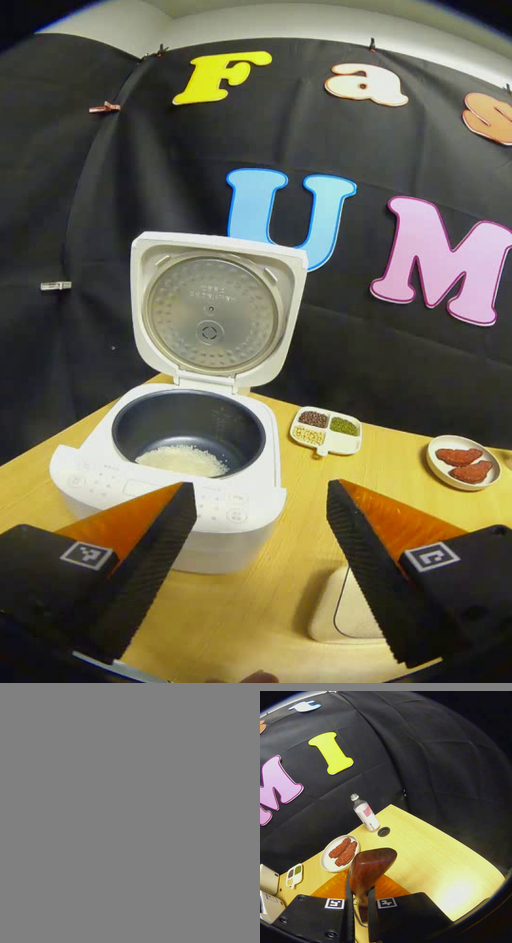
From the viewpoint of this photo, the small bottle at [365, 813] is 43.3 cm away.
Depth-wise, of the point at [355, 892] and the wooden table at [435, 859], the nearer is the point at [355, 892].
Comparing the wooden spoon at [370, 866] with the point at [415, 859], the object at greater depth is the point at [415, 859].
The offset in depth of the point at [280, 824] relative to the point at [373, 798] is -32.2 cm.
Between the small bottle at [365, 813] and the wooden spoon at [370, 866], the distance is 37.6 cm.
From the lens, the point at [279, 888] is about 29.2 cm away.
